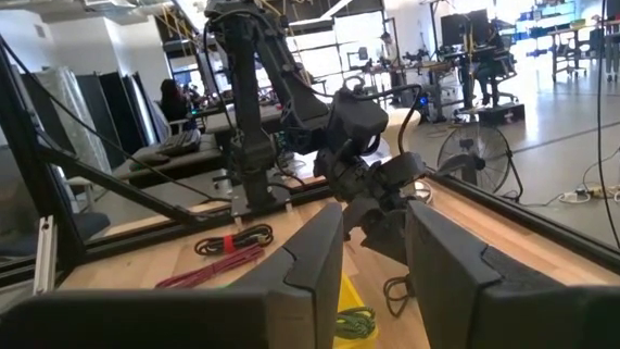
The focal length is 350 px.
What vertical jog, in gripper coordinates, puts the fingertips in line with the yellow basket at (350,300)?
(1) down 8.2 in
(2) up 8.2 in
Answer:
(1) down 8.2 in
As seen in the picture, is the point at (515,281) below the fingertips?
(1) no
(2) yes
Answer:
(2) yes
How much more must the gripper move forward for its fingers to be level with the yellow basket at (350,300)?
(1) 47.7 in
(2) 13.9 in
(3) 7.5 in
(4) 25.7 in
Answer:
(3) 7.5 in
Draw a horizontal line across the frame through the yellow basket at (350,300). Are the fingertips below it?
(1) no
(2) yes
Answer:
(1) no
